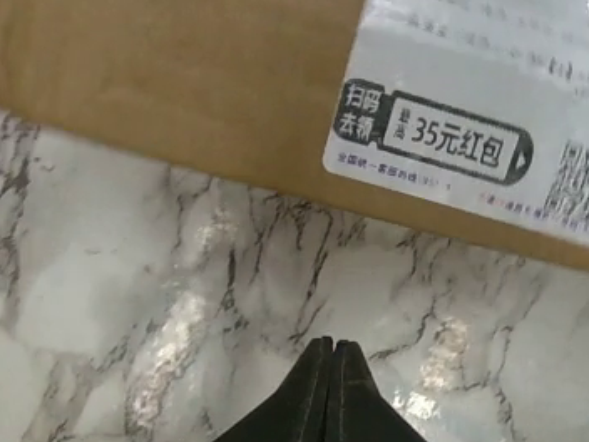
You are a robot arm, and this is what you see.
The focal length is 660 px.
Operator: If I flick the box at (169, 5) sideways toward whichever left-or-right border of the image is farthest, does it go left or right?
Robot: right
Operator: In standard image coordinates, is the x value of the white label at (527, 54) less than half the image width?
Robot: no
